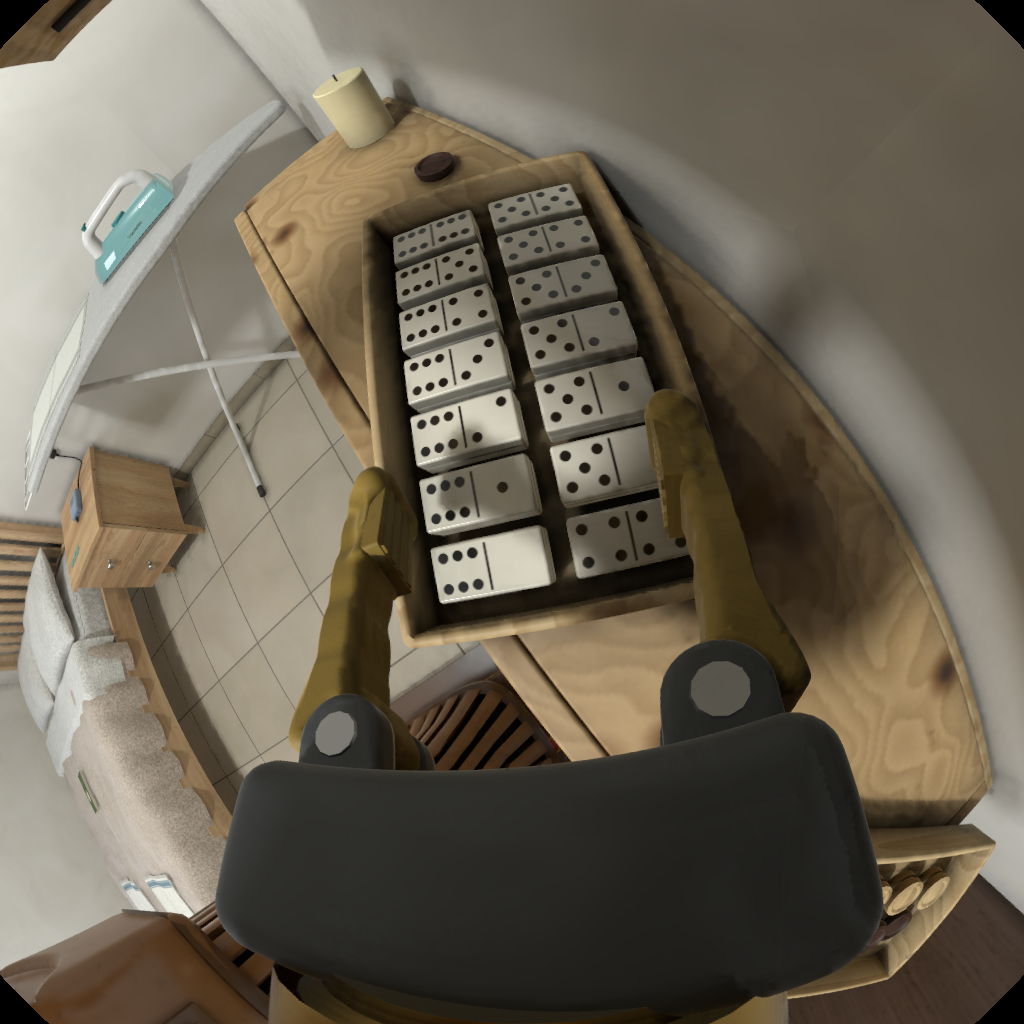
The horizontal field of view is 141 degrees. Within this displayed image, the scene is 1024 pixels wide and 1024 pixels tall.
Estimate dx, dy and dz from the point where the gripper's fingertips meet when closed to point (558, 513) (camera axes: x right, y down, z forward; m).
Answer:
(0.017, 0.016, 0.045)

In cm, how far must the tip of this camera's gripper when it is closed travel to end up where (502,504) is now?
3.5

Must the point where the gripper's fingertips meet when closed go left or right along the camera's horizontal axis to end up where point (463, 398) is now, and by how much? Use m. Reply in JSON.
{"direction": "left", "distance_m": 0.026}

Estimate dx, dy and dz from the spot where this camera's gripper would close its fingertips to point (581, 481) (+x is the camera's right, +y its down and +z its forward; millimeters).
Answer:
(24, 3, 27)

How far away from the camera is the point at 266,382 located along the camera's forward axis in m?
1.441

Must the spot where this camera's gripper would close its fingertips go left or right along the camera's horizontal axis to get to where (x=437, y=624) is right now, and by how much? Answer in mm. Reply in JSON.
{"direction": "left", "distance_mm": 37}

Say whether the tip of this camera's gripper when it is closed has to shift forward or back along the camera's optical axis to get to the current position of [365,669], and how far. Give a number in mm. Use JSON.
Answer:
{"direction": "back", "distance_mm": 52}

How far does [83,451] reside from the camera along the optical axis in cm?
96.0

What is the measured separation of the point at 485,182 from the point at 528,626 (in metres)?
0.229

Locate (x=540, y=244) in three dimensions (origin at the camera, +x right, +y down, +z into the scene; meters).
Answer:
(0.014, -0.133, 0.177)

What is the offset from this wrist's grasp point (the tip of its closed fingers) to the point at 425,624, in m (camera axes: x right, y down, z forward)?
(-0.040, 0.064, 0.037)

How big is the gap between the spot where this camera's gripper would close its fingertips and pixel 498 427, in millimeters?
42

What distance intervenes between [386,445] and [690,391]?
0.127 m

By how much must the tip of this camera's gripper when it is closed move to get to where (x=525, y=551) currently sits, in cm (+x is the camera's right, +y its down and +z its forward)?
(0.2, 3.1, 2.9)

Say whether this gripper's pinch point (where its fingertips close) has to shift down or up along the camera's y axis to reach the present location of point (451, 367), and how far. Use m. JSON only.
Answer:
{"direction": "up", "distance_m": 0.050}

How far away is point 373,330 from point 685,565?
0.179 m

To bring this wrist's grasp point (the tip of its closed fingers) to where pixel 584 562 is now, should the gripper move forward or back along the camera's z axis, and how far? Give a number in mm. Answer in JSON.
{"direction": "forward", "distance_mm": 23}

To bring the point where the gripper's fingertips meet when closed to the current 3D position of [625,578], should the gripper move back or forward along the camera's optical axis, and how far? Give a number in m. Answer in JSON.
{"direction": "forward", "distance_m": 0.036}

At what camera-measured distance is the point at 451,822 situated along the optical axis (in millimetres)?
37

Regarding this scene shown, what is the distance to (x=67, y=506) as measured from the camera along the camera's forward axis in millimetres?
985
